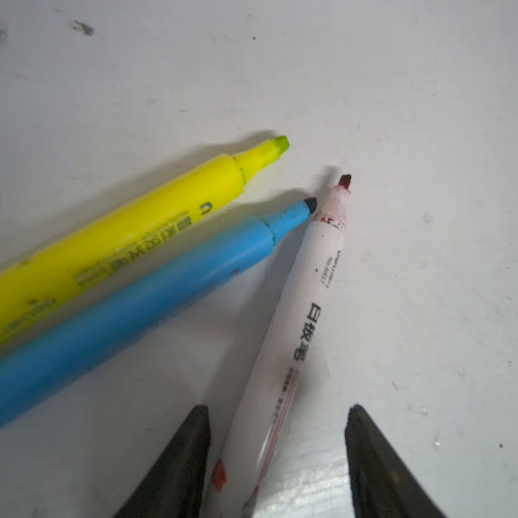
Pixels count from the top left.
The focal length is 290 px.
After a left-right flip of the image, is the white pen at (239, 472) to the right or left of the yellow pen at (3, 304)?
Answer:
left
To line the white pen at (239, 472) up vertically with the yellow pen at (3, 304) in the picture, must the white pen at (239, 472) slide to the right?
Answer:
no
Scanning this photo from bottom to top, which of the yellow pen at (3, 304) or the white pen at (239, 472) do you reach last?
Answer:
the yellow pen
